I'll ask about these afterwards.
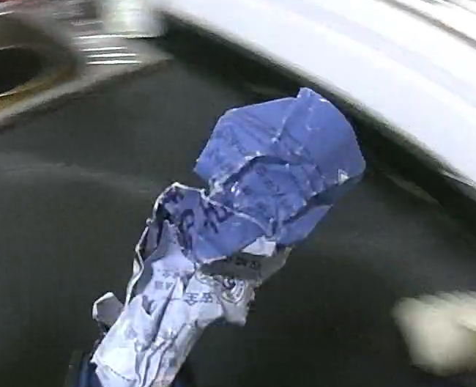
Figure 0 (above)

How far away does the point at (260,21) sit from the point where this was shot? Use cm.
53.7 cm.
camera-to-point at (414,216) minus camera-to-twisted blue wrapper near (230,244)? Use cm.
32.4 cm.
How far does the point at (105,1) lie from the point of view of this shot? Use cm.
64.9 cm.
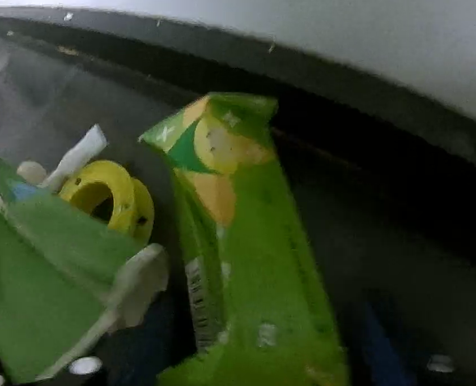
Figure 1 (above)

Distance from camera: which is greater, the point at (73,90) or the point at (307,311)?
The point at (73,90).
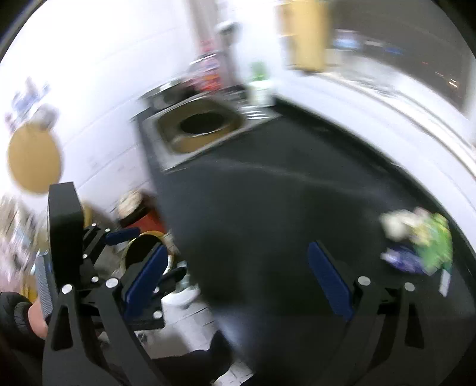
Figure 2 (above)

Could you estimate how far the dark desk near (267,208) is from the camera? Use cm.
36.7 cm.
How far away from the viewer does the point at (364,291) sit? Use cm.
6.1 cm.
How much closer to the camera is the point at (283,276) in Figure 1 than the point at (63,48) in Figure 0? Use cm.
54.0 cm.
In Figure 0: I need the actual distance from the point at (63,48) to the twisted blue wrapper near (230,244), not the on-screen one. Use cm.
65.8 cm.
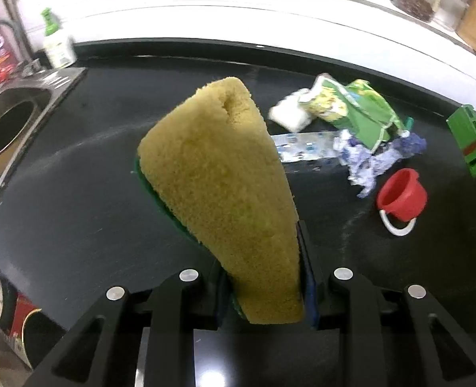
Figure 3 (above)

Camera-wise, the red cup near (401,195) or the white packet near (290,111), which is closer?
The red cup.
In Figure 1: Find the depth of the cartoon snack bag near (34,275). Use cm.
11.1 cm.
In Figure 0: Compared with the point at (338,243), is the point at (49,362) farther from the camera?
No.
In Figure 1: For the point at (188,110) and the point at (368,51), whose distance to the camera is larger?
The point at (188,110).
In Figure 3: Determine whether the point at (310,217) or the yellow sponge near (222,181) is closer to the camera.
The yellow sponge near (222,181).
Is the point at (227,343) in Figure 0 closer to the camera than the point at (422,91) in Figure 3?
Yes.
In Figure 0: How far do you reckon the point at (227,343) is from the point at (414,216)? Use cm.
23.6 cm.
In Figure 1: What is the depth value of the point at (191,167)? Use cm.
12.2 cm.
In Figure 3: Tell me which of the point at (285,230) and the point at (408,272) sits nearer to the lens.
The point at (285,230).
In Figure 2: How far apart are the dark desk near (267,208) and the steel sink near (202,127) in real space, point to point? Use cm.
48.8 cm.
